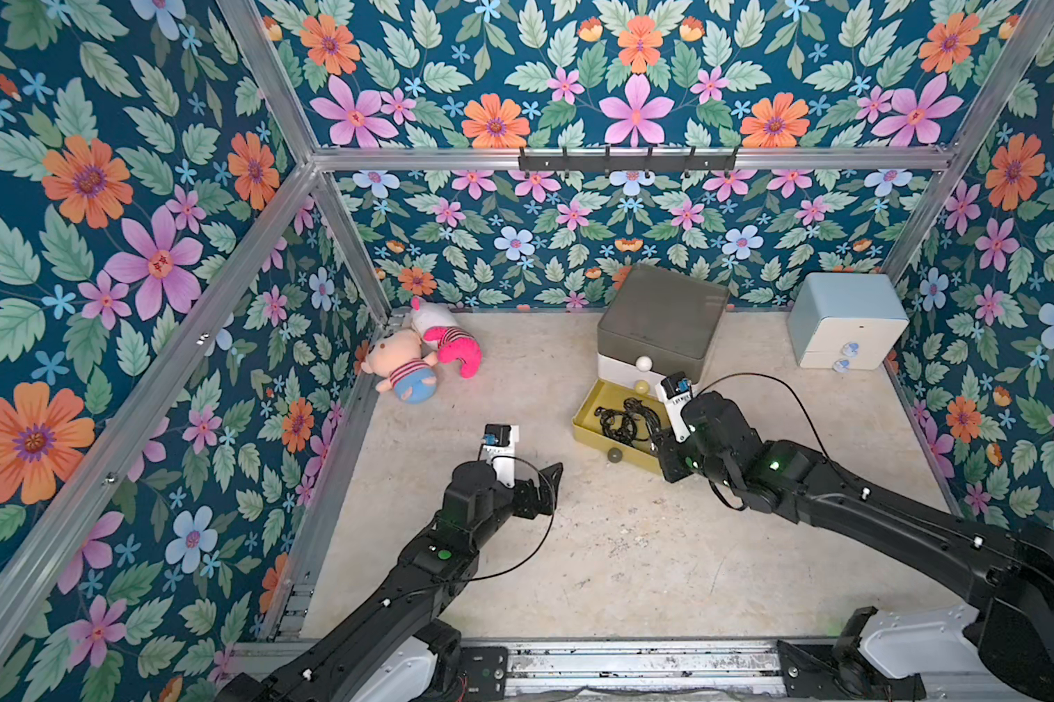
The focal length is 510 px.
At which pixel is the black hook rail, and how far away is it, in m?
(648, 163), 0.939 m
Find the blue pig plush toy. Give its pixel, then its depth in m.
(396, 354), 1.053 m
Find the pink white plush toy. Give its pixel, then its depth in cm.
(439, 327), 105.8 cm
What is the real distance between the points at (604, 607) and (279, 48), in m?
1.041
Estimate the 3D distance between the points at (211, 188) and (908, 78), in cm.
111.1
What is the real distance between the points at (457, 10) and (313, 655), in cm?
85.4
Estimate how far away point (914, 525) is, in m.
0.478
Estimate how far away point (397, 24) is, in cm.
79.0
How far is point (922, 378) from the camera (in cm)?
108.2
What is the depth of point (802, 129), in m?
0.924
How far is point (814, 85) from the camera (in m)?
0.862
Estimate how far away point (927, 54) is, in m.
0.827
